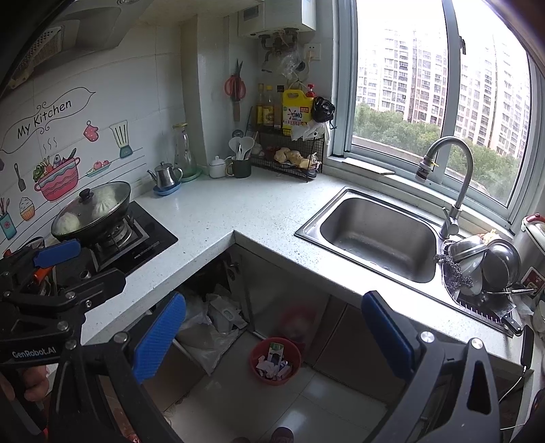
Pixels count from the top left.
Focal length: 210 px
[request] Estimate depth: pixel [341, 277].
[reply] 0.461 meters
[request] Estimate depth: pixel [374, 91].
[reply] 0.689 meters
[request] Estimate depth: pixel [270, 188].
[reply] 0.816 meters
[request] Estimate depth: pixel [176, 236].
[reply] 0.577 meters
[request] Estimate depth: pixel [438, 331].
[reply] 0.312 meters
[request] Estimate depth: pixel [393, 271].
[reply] 0.718 meters
